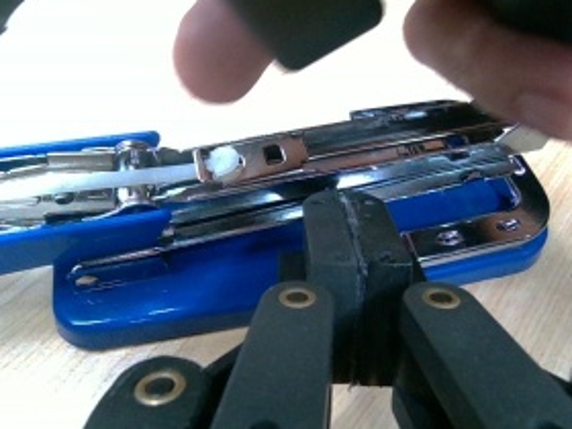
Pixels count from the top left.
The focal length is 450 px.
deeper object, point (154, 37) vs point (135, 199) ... point (154, 37)
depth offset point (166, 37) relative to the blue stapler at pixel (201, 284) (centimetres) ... 7.3
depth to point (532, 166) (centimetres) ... 15.0
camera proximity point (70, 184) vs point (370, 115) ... point (70, 184)
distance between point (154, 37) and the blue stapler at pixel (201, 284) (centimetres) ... 11.9
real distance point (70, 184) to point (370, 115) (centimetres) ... 7.5
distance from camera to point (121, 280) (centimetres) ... 10.5
